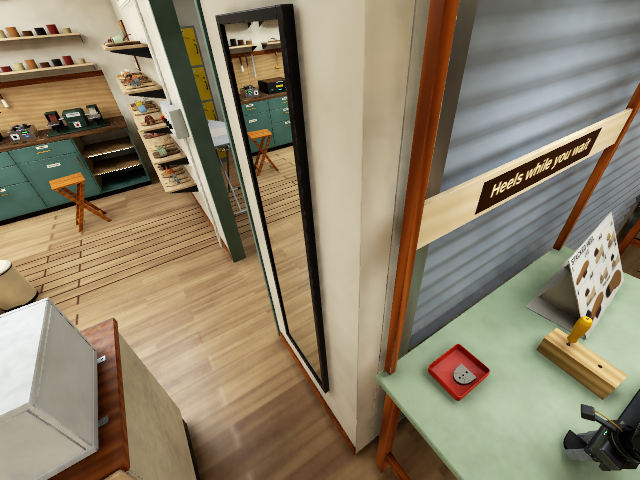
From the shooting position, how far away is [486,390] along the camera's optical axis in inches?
35.17

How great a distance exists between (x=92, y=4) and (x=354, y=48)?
4792 mm

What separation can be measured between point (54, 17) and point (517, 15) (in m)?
4.92

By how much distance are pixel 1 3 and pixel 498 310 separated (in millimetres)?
5341

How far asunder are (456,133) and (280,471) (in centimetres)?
167.6

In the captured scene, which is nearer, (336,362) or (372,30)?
(372,30)

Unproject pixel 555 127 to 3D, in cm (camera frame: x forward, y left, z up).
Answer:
(88.5, -71.0, 33.9)

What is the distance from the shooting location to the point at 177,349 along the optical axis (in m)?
2.05

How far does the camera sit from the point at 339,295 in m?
0.89

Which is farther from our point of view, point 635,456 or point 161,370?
point 161,370

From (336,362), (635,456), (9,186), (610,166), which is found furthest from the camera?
(9,186)

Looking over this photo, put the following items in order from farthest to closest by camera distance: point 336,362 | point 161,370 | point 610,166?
point 161,370 > point 610,166 > point 336,362

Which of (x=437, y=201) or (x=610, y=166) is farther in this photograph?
(x=610, y=166)

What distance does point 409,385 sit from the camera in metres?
0.92

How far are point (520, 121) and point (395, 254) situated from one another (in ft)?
1.60

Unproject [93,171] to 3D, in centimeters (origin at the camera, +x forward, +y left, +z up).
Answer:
(391.5, 302.0, 91.3)

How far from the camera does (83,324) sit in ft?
7.48

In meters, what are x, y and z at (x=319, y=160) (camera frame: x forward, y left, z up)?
(0.690, 0.001, 0.187)

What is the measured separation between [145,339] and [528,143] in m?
2.48

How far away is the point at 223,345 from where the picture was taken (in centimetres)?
204.8

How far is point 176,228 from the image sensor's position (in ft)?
10.80

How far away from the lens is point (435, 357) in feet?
3.24

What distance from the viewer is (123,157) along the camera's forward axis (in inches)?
168.49
